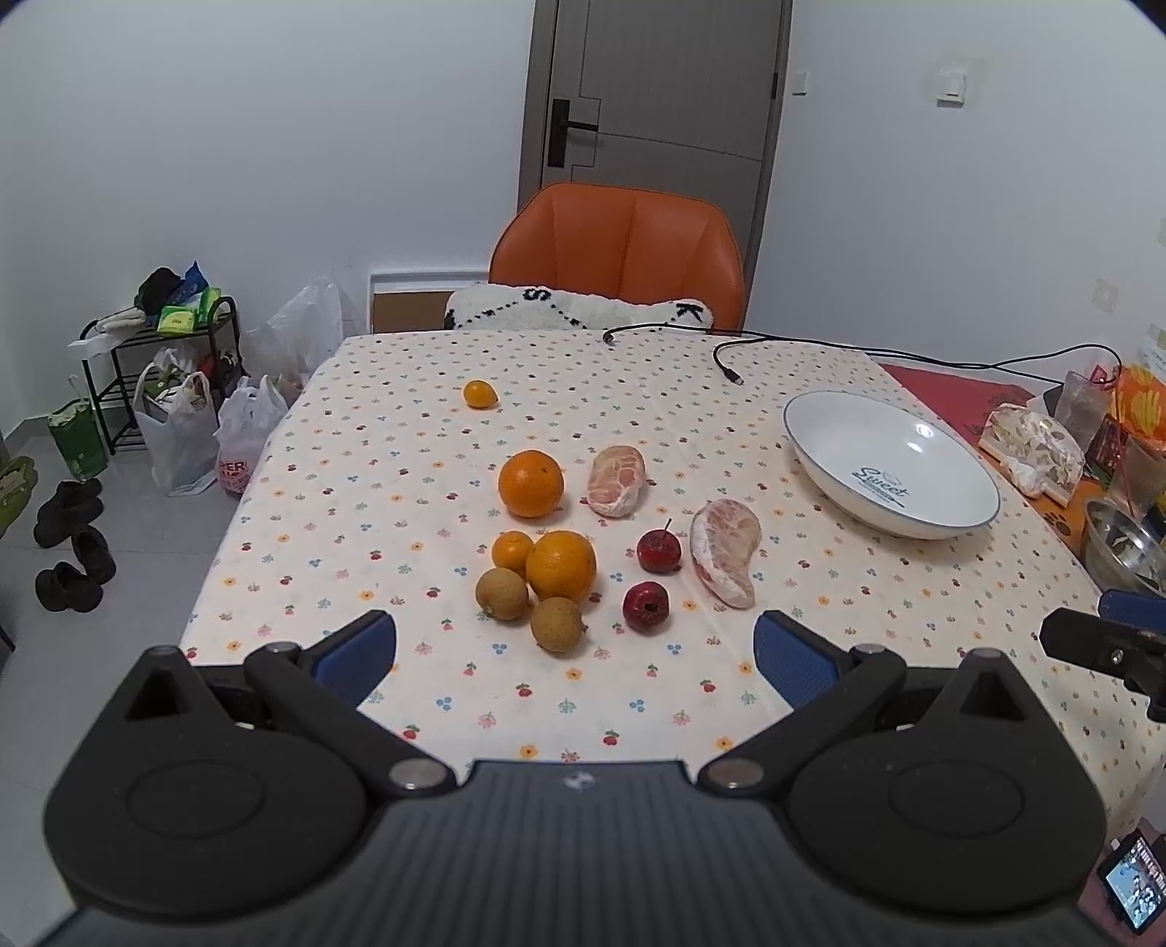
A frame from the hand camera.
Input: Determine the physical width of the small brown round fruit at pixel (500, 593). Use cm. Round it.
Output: 3
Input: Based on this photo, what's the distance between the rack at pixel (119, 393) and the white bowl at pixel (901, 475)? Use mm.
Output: 2403
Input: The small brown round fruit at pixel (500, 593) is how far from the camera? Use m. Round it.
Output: 0.27
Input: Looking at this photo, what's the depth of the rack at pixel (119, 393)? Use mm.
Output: 1541
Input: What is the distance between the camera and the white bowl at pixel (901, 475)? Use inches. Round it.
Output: 17
